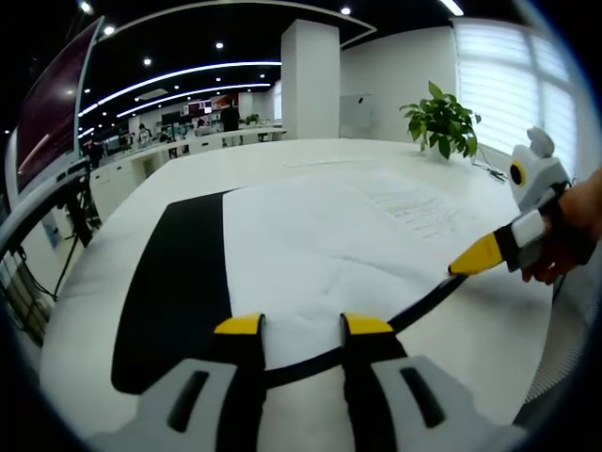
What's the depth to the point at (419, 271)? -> Approx. 0.146 metres.
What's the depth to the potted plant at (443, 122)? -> Approx. 0.589 metres.
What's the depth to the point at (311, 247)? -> Approx. 0.186 metres.
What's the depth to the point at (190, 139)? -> Approx. 1.968 metres.
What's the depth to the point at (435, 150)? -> Approx. 0.682 metres.
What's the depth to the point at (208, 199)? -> Approx. 0.308 metres.
